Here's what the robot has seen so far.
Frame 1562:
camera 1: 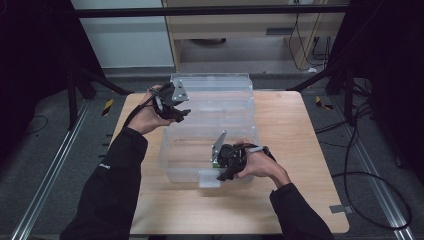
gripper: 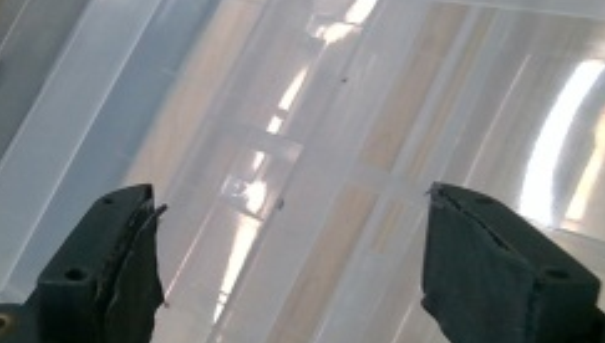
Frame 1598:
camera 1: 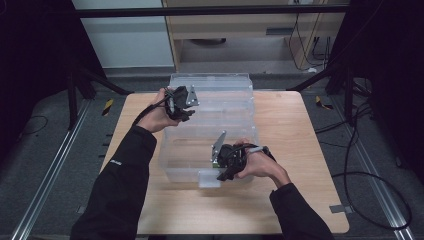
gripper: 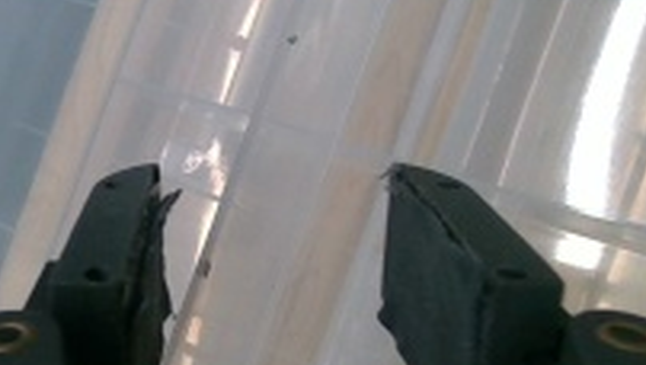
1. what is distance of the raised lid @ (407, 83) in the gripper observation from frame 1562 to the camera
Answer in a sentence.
As far as I can tell, the raised lid @ (407, 83) in the gripper observation from frame 1562 is 35.6 centimetres from the camera.
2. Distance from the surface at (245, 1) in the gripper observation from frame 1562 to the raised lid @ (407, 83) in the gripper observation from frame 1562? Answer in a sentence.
Measured point to point, the raised lid @ (407, 83) in the gripper observation from frame 1562 and the surface at (245, 1) in the gripper observation from frame 1562 are 16.6 centimetres apart.
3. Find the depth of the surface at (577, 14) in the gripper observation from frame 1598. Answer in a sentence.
The estimated depth of the surface at (577, 14) in the gripper observation from frame 1598 from the camera is 28.1 centimetres.
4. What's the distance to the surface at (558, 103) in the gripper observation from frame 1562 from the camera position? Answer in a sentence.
The surface at (558, 103) in the gripper observation from frame 1562 has a depth from the camera of 31.3 centimetres.
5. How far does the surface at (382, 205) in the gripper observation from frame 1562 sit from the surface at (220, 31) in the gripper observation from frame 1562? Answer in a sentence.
The direct distance between the surface at (220, 31) in the gripper observation from frame 1562 and the surface at (382, 205) in the gripper observation from frame 1562 works out to 21.1 centimetres.
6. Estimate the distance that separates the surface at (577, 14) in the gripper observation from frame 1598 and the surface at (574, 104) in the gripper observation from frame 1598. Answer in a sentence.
The straight-line distance between the surface at (577, 14) in the gripper observation from frame 1598 and the surface at (574, 104) in the gripper observation from frame 1598 is 3.5 centimetres.
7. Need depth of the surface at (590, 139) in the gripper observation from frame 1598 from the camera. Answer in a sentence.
The distance from the camera to the surface at (590, 139) in the gripper observation from frame 1598 is 27.1 centimetres.
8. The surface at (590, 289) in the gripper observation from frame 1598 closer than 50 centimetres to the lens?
yes
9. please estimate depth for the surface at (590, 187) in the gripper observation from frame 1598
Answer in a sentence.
The depth of the surface at (590, 187) in the gripper observation from frame 1598 is 26.8 centimetres.
